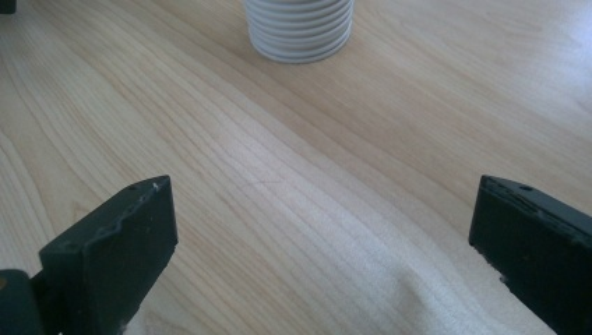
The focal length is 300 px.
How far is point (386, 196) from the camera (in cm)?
14.8
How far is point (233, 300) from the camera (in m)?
0.128
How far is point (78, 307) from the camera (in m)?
0.056
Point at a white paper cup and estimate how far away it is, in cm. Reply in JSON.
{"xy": [299, 28], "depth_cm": 17.7}
